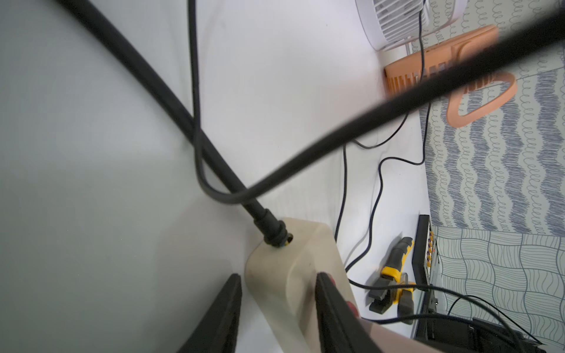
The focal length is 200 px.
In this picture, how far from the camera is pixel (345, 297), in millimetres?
117 millimetres.

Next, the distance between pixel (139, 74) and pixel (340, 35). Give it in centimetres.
20.7 centimetres.

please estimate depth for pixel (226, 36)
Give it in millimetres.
102 millimetres.

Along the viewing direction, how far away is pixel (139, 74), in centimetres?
6.9 centimetres.

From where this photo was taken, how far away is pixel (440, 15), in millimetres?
544 millimetres.

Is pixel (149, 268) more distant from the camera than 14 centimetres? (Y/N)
N.

